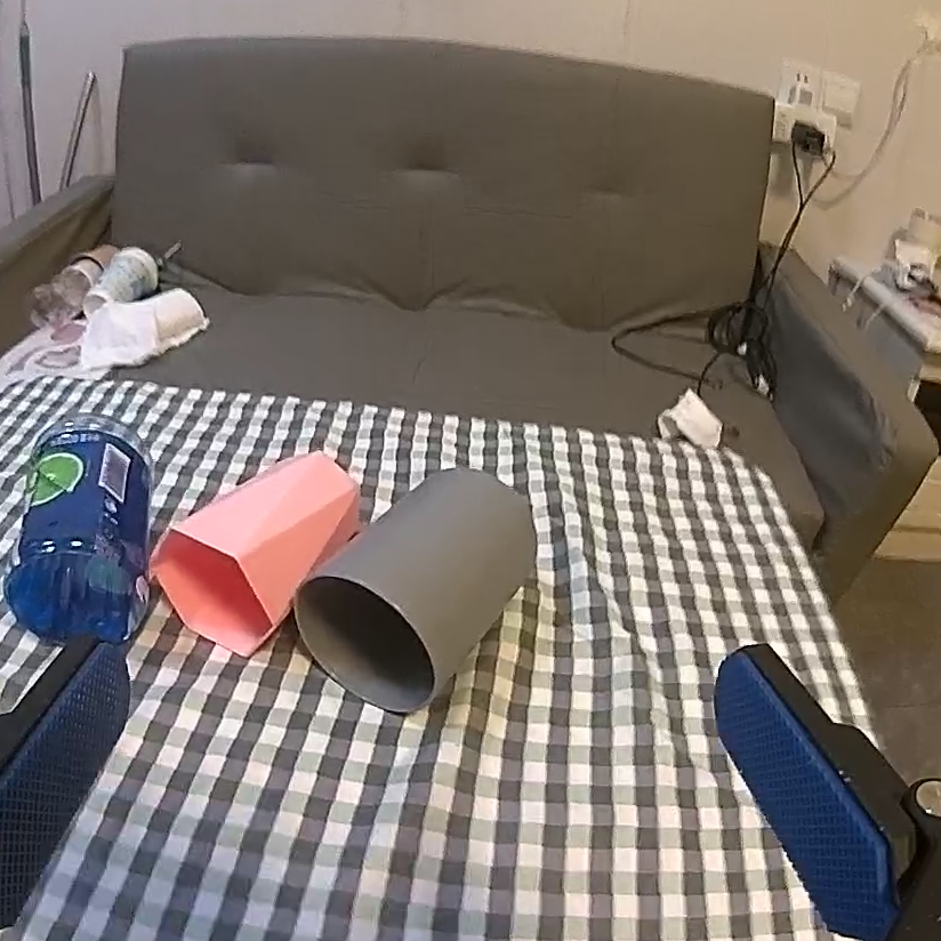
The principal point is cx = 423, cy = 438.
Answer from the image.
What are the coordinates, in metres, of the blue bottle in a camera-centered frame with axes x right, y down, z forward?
(-0.147, 0.039, 0.274)
